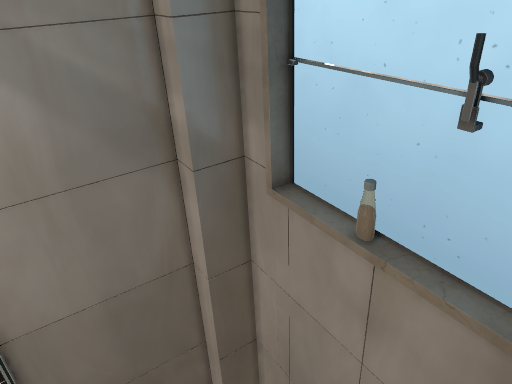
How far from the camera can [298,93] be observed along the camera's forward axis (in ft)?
3.634

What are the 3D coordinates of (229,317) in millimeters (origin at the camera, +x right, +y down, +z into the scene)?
(-110, 520, 1610)

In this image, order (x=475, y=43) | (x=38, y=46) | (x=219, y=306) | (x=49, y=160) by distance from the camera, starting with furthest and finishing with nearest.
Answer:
(x=219, y=306) > (x=49, y=160) > (x=38, y=46) > (x=475, y=43)

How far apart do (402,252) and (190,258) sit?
869mm

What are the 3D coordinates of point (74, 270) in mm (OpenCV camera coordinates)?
(-598, 259, 1280)

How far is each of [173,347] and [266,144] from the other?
3.371 ft

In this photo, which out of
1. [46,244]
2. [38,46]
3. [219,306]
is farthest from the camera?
[219,306]

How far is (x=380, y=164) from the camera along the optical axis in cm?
93.0

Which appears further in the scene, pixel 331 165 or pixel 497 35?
pixel 331 165

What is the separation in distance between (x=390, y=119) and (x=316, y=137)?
26.7 cm

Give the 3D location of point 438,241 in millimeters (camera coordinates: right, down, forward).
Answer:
(403, 109, 857)

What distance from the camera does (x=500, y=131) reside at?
67.7 cm

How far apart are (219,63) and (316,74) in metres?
0.305

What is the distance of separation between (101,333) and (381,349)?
99.8 cm

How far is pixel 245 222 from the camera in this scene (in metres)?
1.455

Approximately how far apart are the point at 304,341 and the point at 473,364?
67.7 cm

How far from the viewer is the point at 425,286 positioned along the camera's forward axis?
82.4 centimetres

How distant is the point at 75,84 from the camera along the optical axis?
3.516 feet

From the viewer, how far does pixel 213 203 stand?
1.337 m

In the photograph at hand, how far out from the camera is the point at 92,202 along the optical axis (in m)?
1.226

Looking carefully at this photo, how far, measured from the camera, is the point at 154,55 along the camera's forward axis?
3.806 ft

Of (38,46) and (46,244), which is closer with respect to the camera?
(38,46)

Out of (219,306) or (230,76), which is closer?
(230,76)
